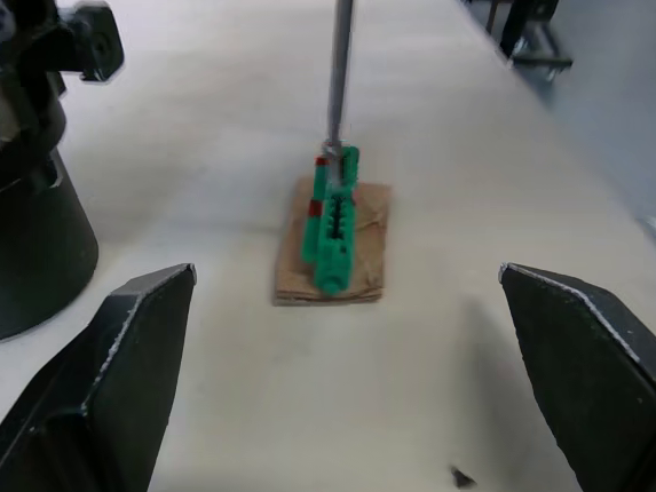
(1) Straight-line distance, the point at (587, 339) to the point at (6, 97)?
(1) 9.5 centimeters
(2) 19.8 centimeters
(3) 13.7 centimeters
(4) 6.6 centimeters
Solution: 1
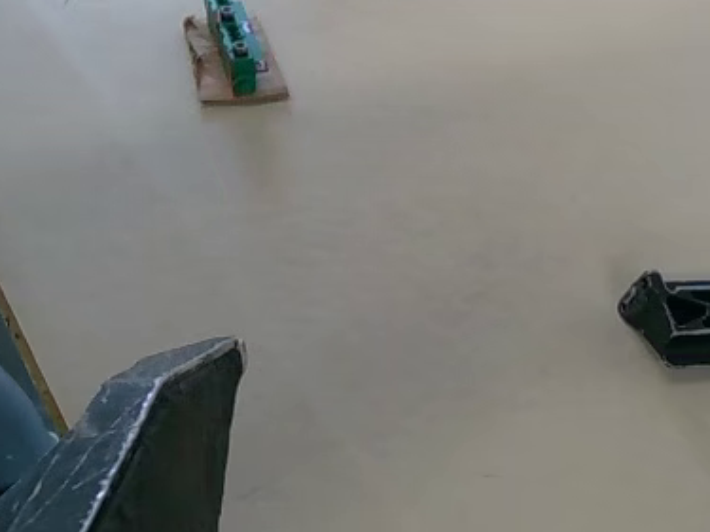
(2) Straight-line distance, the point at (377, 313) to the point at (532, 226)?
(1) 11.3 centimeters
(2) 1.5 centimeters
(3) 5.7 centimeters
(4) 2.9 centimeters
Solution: 3
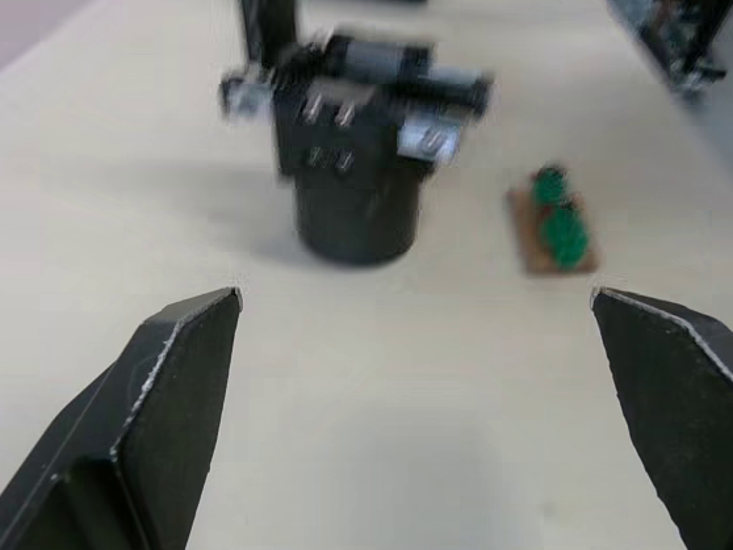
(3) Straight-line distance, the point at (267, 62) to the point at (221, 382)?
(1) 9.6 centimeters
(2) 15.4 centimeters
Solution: 1
